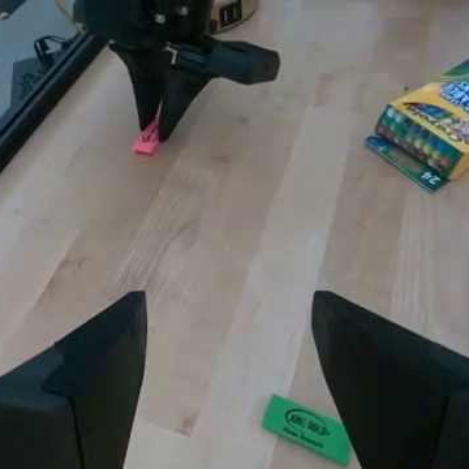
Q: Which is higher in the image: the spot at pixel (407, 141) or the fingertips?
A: The spot at pixel (407, 141)
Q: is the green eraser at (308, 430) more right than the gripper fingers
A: Yep
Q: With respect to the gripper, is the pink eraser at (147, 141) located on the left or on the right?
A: Left
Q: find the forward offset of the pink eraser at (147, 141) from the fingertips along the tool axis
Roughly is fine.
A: 30 cm
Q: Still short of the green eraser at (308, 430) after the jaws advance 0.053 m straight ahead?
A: Yep
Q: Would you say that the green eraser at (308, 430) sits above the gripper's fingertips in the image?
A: Nope
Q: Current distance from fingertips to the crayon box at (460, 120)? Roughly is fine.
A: 31 cm
